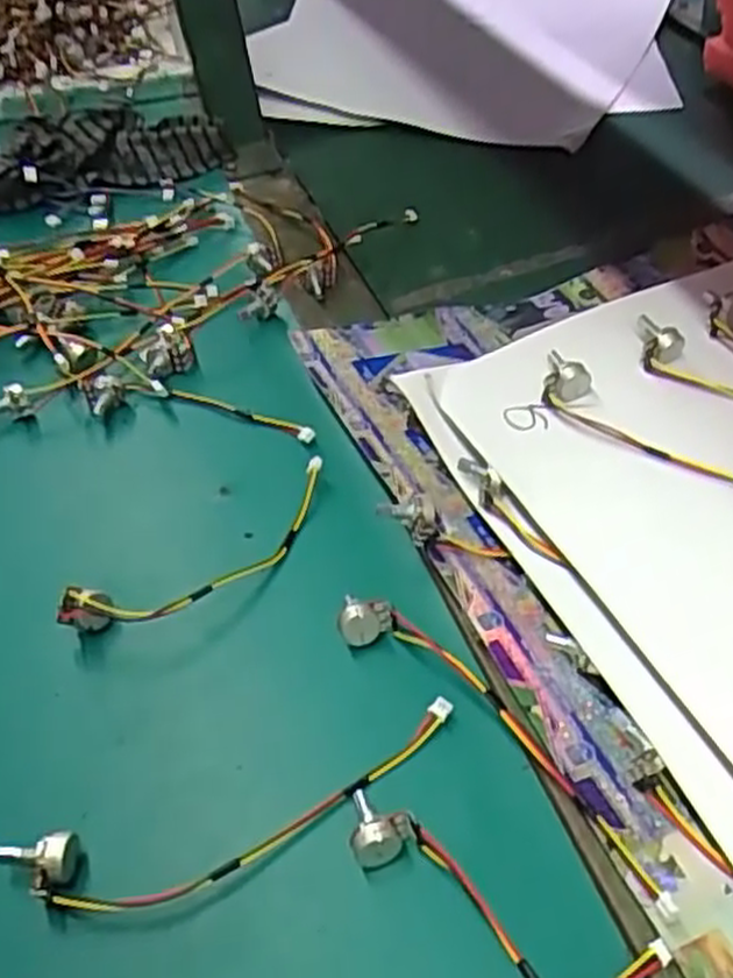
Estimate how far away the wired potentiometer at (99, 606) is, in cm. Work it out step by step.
Endpoints: (57, 622), (317, 484)
True size ≈ 12.9 cm
Size in the image = √((317 - 57)² + (622 - 484)²) = 294 px
Focal length ≈ 900 px
Depth = focal length · true size / size in the image = 900 · 12.9 / 294 = 39.5 cm
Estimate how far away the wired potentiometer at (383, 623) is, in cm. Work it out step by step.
Endpoints: (338, 618), (679, 910)
True size ≈ 16.5 cm
Size in the image = √((679 - 338)² + (910 - 618)²) = 449 px
Depth = focal length · true size / size in the image = 900 · 16.5 / 449 = 33.1 cm
